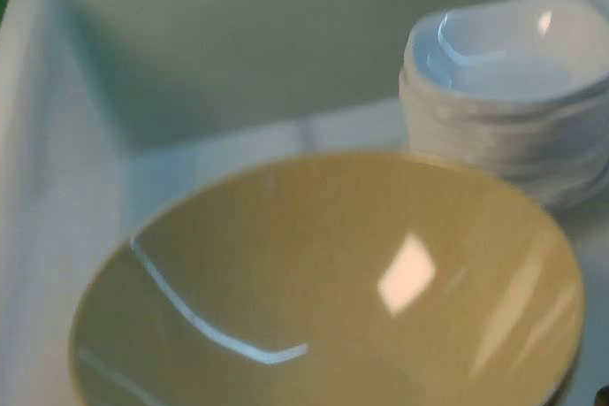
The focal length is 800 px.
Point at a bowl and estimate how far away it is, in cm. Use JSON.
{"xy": [330, 320], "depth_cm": 43.3}
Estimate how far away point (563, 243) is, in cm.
35.4
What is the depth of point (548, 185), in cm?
47.4
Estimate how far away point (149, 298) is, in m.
0.395
